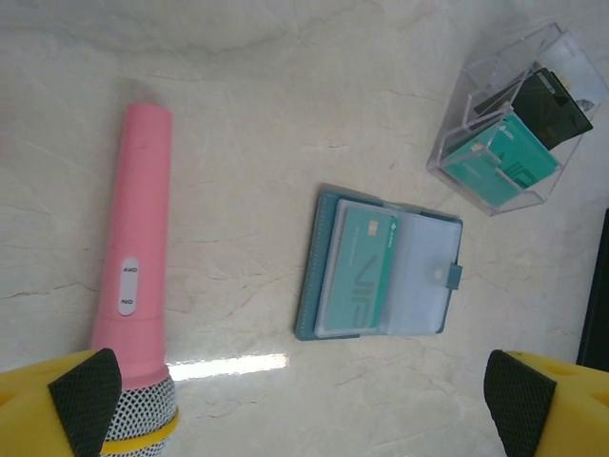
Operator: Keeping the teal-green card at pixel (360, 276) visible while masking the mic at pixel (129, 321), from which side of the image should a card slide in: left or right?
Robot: left
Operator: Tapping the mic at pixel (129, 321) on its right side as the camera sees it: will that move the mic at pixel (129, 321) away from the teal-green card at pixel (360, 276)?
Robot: yes
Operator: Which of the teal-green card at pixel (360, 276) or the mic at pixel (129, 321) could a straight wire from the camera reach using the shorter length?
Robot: the mic
